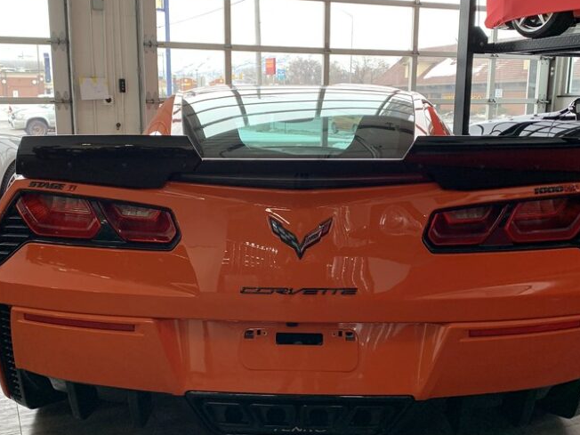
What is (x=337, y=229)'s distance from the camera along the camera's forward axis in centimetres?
146

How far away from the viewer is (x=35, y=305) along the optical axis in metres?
1.54

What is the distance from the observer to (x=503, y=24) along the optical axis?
417cm

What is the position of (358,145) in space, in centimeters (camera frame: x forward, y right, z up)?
(209, 22, 23)

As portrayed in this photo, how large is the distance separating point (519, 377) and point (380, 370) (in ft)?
1.18

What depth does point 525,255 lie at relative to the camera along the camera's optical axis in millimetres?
1543

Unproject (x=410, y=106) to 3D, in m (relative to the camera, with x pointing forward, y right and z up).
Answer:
(2.42, 0.45, 0.41)

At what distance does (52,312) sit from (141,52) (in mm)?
7515

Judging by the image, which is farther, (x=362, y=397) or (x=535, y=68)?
(x=535, y=68)

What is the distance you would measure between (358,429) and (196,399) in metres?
0.40

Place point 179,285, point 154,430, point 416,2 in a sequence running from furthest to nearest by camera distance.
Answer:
point 416,2 > point 154,430 > point 179,285

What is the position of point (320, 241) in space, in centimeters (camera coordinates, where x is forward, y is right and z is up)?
(145, 7, -6)

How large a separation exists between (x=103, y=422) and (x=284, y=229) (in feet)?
3.42

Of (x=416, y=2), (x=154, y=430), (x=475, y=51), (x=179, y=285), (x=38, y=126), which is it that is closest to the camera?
(x=179, y=285)

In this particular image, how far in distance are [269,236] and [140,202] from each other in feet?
1.06

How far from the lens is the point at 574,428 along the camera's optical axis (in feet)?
6.75

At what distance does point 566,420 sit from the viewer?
6.97 feet

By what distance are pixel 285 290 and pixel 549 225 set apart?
2.26 feet

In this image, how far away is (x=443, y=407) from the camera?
1.65 m

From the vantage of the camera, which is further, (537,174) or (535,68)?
(535,68)

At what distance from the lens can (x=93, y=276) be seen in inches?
59.1

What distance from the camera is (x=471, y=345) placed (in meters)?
1.49

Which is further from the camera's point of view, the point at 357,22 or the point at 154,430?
the point at 357,22
